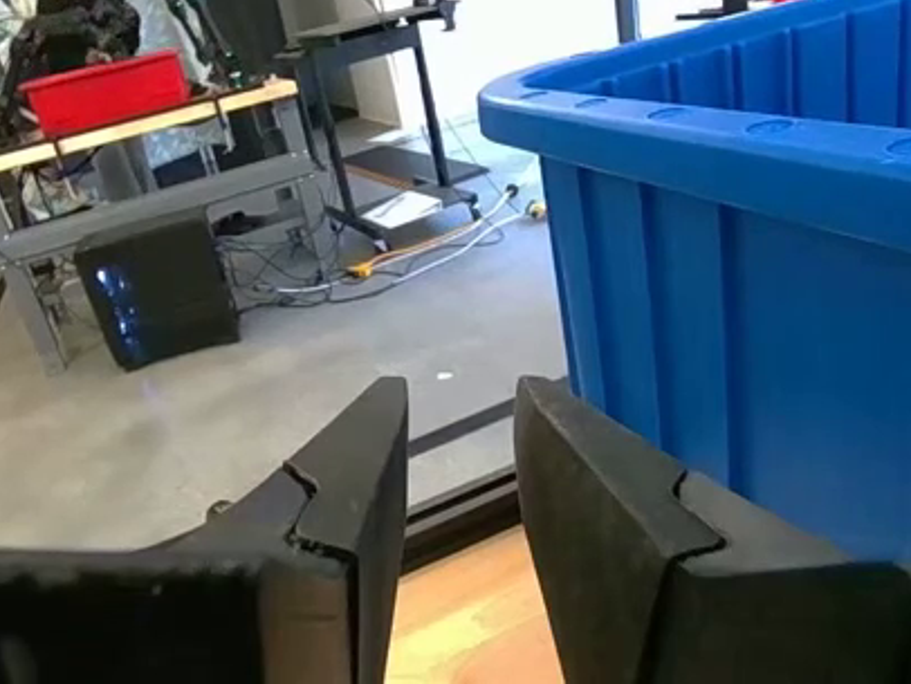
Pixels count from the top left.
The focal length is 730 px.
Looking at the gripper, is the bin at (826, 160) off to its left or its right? Easy: right.
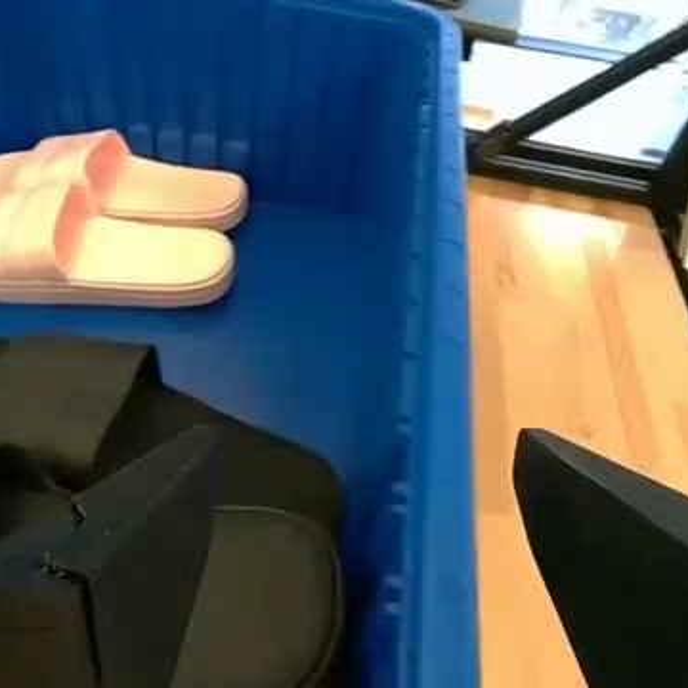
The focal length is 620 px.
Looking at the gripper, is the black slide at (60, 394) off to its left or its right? Easy: left.
